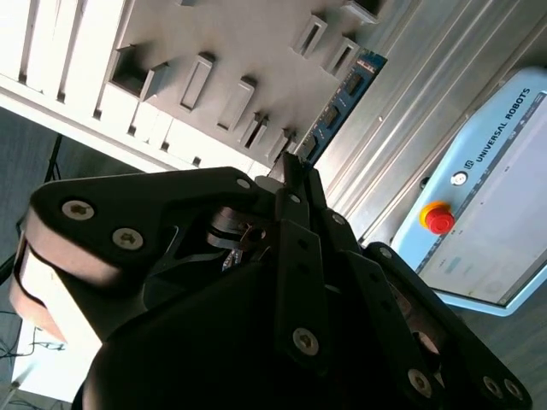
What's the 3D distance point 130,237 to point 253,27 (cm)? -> 30.3 cm
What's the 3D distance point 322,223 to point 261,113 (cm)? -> 26.3 cm
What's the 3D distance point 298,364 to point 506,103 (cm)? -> 36.7 cm
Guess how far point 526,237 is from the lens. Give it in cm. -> 42.0 cm
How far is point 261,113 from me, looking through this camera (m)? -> 0.364 m
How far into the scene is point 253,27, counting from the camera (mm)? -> 322 mm
